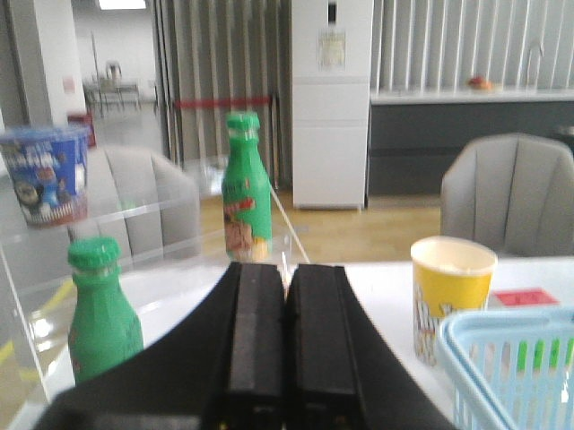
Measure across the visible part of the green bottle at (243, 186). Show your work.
Physical span ≈ 6.3 cm
Edge pixels: (222, 187), (270, 186)
Span in the image = √((270 − 222)² + (187 − 186)²) = 48 px
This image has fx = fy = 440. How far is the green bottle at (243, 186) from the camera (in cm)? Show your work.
Depth = focal length × physical span ÷ span in the image = 440 × 6.3 ÷ 48 = 57.8 cm
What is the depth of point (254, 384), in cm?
7.3
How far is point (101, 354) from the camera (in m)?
0.401
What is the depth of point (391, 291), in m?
0.900
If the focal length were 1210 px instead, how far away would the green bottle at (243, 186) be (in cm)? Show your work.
Depth = focal length × physical span ÷ span in the image = 1210 × 6.3 ÷ 48 = 158.8 cm
